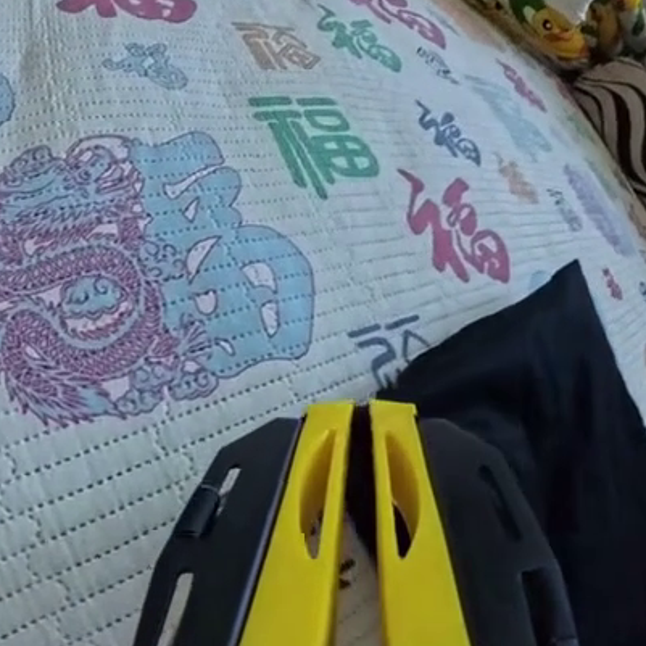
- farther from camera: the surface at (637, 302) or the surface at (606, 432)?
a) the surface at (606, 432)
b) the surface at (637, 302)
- b
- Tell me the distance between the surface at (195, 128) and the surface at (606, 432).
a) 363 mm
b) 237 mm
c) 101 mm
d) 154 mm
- a
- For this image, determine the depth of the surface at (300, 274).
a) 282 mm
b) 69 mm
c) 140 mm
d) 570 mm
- a
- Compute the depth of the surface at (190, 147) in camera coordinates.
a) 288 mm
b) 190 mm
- a
